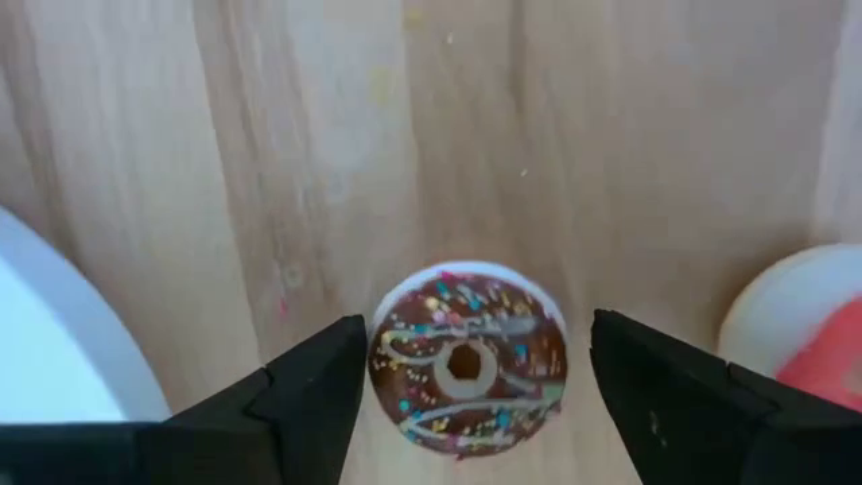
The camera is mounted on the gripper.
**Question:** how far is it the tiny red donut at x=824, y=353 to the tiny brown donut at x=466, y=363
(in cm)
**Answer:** about 7.7 cm

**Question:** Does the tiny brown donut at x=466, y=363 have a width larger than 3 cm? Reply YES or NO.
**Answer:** YES

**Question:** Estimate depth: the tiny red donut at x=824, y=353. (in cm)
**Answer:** about 9.3 cm

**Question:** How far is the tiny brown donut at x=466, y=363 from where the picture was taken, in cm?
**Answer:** about 9.7 cm

